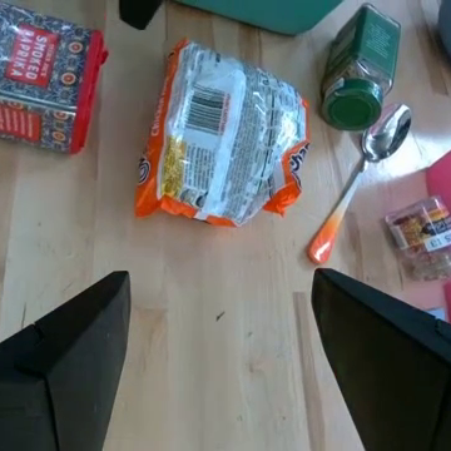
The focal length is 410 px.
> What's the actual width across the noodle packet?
10.3 centimeters
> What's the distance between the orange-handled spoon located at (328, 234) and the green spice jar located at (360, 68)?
13.3 centimeters
